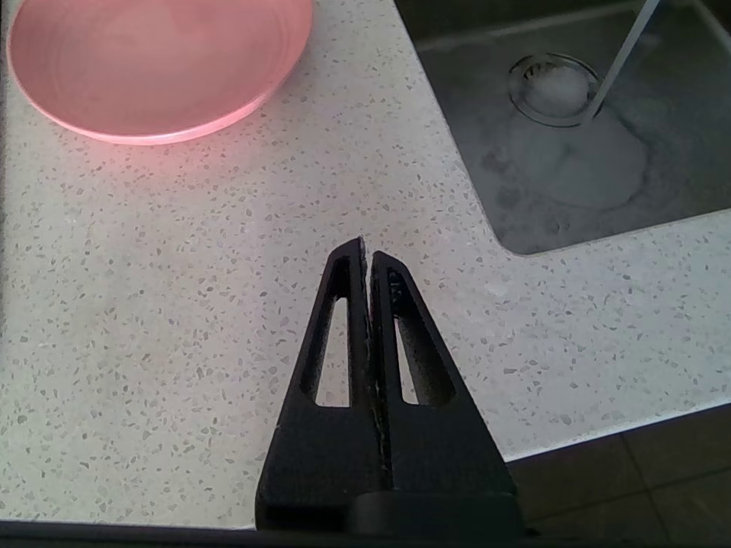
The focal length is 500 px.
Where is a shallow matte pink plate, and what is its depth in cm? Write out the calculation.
Pixel: (146, 71)
Opposite edges: (14, 72), (289, 72)
Size in pixels = 289 - 14 = 275 px
Actual size ~ 17.4 cm
Distance = focal length * actual size / size in pixels = 500 * 17.4 / 275 = 31.6 cm
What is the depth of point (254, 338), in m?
0.266
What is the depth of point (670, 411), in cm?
24.6
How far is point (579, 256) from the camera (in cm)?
27.8
